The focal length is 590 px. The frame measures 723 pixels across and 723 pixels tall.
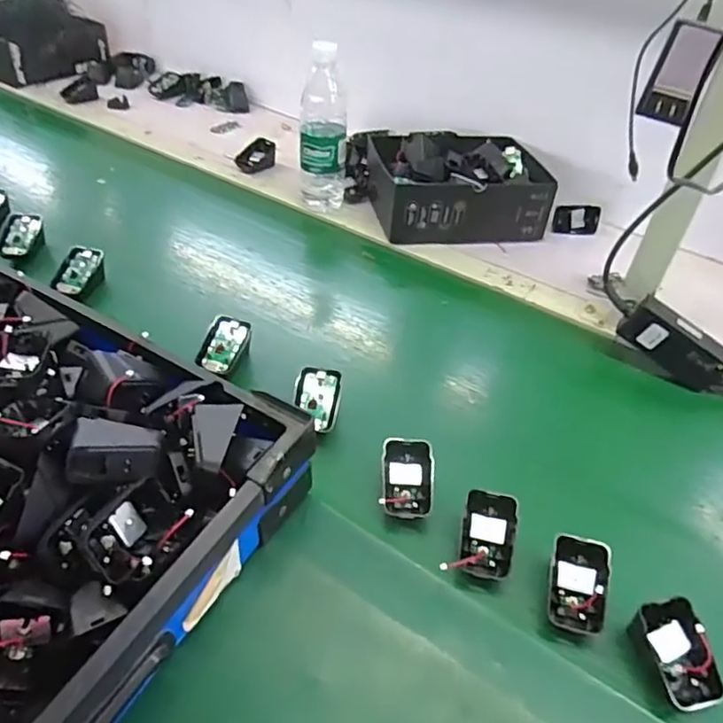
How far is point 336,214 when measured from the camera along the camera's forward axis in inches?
36.08

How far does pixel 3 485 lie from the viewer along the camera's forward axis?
1.316 ft

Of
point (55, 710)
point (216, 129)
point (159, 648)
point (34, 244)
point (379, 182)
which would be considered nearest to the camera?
point (55, 710)

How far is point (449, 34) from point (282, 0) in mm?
307

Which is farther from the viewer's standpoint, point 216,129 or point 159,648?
point 216,129

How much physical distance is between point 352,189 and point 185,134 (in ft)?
1.238

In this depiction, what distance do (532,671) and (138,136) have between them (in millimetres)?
1051

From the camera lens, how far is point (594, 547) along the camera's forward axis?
1.545 ft

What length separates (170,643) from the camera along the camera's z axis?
1.329 ft

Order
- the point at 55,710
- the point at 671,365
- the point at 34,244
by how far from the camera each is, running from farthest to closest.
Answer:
the point at 34,244 > the point at 671,365 > the point at 55,710

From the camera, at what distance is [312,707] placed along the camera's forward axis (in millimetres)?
415

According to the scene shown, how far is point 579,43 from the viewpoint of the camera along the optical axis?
997 mm

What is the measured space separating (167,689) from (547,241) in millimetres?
750

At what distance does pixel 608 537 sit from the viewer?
0.854 metres

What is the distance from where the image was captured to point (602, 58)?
0.990 meters

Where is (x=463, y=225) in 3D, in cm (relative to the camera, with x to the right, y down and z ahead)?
(14.7, -19.5, 84.5)

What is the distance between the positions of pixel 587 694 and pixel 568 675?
1.6 centimetres

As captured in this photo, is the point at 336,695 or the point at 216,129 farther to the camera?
the point at 216,129

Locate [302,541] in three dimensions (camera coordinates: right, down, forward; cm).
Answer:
(-5.0, 15.3, 49.8)

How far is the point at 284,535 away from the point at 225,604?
0.074 m

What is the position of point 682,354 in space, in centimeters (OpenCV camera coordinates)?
(35.4, -0.7, 64.8)

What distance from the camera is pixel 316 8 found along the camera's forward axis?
1047mm

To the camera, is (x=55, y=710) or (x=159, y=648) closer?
(x=55, y=710)
